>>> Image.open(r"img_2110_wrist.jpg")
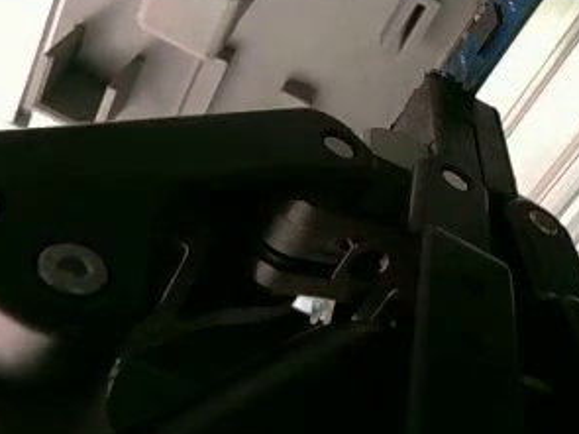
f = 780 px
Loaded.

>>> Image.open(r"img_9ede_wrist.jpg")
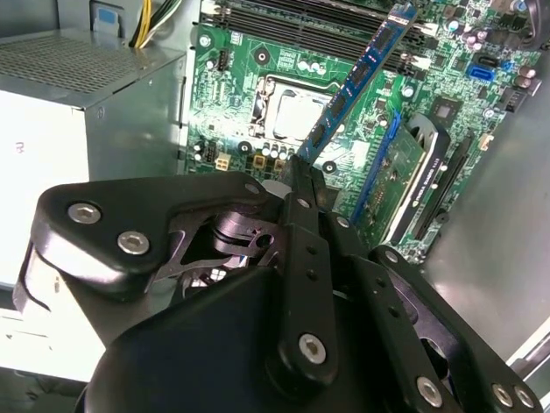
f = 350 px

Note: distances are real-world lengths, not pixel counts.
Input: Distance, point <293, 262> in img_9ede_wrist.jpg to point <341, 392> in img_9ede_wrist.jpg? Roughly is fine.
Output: Best guess: 3 centimeters.
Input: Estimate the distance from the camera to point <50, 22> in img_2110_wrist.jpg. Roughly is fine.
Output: Around 43 centimeters.
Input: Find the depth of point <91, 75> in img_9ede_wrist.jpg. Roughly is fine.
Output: Roughly 18 centimeters from the viewpoint.
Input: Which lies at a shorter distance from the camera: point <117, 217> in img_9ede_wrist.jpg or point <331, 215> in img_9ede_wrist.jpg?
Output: It looks like point <117, 217> in img_9ede_wrist.jpg is nearer.
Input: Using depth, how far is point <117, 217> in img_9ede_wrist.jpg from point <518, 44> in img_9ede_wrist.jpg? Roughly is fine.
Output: ~24 centimeters
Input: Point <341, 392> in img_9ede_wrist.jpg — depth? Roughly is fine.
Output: 7 centimeters, roughly.
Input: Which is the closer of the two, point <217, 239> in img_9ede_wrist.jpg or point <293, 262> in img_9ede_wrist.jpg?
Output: Point <293, 262> in img_9ede_wrist.jpg is the nearer one.
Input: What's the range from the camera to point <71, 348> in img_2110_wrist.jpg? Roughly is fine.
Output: Approximately 7 centimeters.
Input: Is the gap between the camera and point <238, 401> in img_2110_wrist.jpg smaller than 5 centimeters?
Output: no
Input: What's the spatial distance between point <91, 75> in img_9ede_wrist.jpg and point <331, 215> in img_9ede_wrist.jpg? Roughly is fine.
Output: Close to 14 centimeters.
